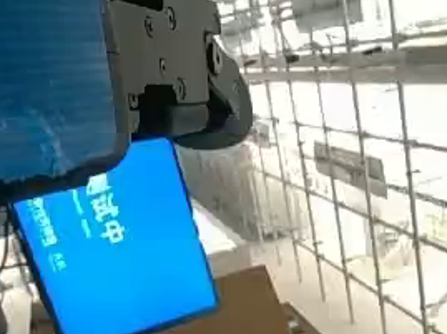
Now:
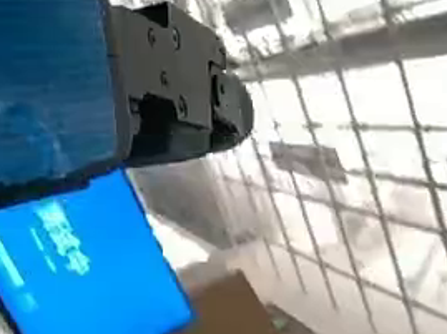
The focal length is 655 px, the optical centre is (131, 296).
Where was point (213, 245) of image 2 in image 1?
[241, 237]
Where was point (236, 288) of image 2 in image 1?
[258, 283]
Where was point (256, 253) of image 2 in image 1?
[283, 252]
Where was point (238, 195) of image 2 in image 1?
[274, 192]
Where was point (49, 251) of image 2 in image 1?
[87, 216]
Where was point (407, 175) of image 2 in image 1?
out of view
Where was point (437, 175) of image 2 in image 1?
out of view
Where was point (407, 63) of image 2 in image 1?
out of view
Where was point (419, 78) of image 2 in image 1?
out of view
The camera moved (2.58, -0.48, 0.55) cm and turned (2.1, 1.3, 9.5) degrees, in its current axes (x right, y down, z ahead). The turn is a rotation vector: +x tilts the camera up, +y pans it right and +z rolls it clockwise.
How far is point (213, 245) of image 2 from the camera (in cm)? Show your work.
In image 1: (241, 237)
Lens distortion: small
Corrected for the turn = (241, 237) rotated by (-2.1, -1.3, -9.5) degrees = (216, 245)
Parallax in x = 216 - 213 = 3 px, too small to triangulate
Estimated depth ~ 542.8 cm
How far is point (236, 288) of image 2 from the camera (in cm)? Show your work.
In image 1: (258, 283)
Lens distortion: small
Corrected for the turn = (258, 283) rotated by (-2.1, -1.3, -9.5) degrees = (241, 287)
Parallax in x = 241 - 236 = 5 px, too small to triangulate
Estimated depth ~ 402.3 cm
